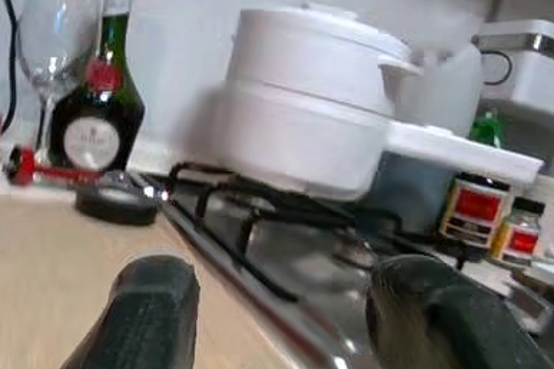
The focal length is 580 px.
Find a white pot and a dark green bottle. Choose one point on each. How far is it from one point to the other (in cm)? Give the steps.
White pot: pixel (315, 53), depth: about 56.7 cm
Dark green bottle: pixel (95, 122), depth: about 60.5 cm
Gap across the image: about 23.4 cm
Depth gap = 60.5 - 56.7 = 3.8 cm
Distance = sqrt(gap across the image^2 + depth gap^2) = sqrt(23.4^2 + 3.8^2) = 23.7 cm
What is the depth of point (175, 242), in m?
0.468
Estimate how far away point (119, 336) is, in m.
0.069
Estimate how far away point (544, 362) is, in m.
0.066
